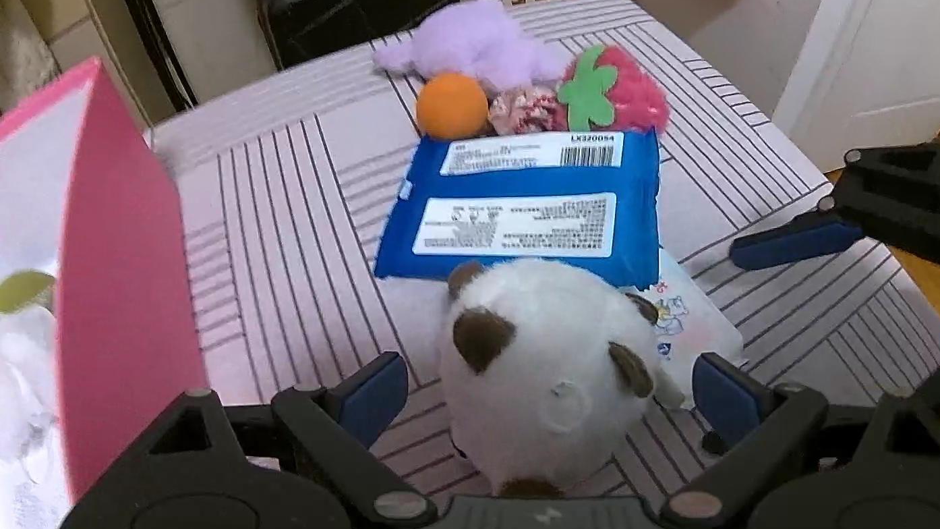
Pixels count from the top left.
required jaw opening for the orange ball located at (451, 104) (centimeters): 4
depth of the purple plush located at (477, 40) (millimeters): 289
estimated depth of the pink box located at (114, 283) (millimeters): 132
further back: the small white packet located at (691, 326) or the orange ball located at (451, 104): orange ball
